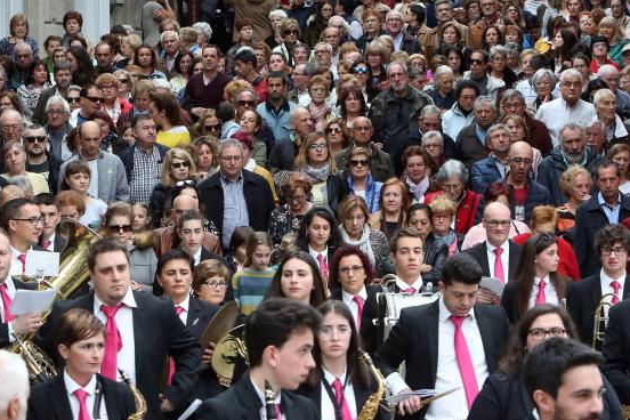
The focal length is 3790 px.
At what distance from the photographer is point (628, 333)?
19.3 m

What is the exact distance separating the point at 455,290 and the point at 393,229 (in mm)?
10841

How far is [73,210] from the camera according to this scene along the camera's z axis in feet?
93.6

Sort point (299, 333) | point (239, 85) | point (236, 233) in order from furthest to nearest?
point (239, 85)
point (236, 233)
point (299, 333)

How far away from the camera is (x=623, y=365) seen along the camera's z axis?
1950cm

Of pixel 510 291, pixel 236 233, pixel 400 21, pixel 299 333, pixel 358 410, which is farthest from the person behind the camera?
pixel 400 21

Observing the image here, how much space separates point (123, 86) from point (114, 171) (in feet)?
23.4

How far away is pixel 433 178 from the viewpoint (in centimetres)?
3192

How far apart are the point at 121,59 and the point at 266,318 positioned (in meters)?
31.5

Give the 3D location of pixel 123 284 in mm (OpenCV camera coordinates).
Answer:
(-924, 361, 18321)

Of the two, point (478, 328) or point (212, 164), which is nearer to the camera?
point (478, 328)

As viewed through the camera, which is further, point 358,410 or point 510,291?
point 510,291

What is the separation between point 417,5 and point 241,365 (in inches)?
1182

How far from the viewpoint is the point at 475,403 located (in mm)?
17110

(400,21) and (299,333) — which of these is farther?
(400,21)

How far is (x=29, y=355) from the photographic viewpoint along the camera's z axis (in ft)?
62.5

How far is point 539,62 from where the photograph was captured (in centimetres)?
4145

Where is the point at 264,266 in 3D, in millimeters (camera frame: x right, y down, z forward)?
(-333, 371, 24885)

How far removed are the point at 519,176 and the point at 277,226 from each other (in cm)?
204

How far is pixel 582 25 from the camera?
1823 inches

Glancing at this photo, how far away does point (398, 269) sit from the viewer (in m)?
23.0

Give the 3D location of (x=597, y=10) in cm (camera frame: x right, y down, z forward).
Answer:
(360, -253, 4831)

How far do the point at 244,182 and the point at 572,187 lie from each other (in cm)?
358
